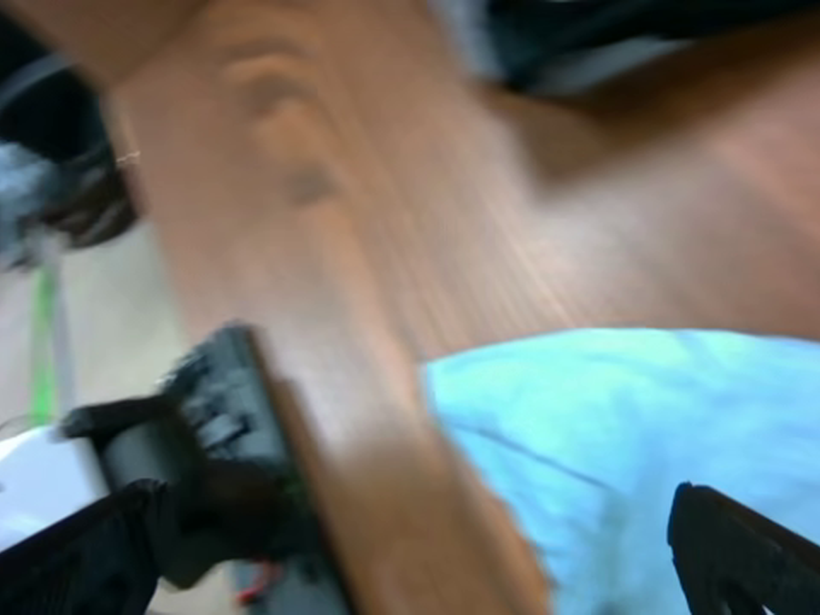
Question: Horizontal alignment with the cloth at [591, 417] requires moving which way, left or right?
Answer: right

Question: Along the direction of approach, how far does the cloth at [591, 417] lie ahead of the tips? Roughly is fine. Write numbers in words.
Answer: twenty-one centimetres

